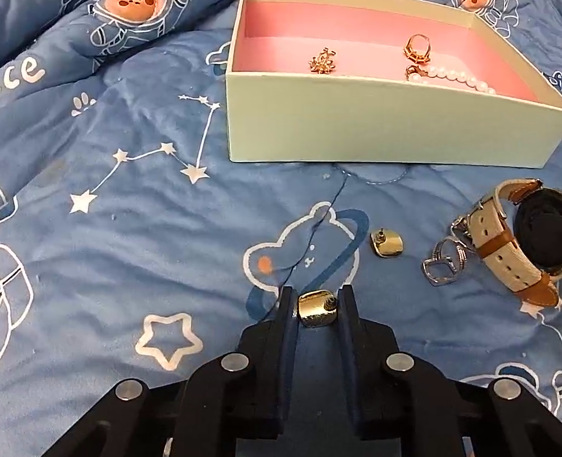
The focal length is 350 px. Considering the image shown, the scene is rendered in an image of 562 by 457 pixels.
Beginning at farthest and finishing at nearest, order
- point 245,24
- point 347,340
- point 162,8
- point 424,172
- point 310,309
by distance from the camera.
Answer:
point 245,24, point 162,8, point 424,172, point 310,309, point 347,340

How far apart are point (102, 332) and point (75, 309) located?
0.046ft

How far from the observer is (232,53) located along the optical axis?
137mm

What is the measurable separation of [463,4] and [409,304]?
0.329 metres

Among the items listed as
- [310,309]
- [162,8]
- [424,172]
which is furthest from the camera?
[162,8]

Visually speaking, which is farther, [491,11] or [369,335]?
[491,11]

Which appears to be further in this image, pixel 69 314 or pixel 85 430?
pixel 69 314

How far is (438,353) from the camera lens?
11.2cm

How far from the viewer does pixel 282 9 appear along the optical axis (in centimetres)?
23.1

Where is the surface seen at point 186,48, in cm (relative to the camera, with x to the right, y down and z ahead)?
(-7.2, -13.0, 22.5)

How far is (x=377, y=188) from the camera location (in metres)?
0.164

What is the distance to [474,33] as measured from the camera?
0.231 meters

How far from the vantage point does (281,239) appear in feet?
0.462

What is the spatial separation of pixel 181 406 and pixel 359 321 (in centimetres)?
5.5

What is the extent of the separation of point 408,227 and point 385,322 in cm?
4.9

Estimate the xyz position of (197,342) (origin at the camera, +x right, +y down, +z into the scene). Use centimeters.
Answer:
(-2.9, 3.9, 11.1)

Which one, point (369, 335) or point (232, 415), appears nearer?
point (232, 415)

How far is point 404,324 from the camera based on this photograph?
0.120 metres

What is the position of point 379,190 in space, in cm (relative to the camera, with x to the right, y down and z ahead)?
(4.7, -1.8, 16.3)

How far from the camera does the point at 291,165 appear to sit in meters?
0.168

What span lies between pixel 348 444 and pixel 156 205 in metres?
0.116

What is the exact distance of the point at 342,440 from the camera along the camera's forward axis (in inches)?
3.68

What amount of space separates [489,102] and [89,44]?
236 mm
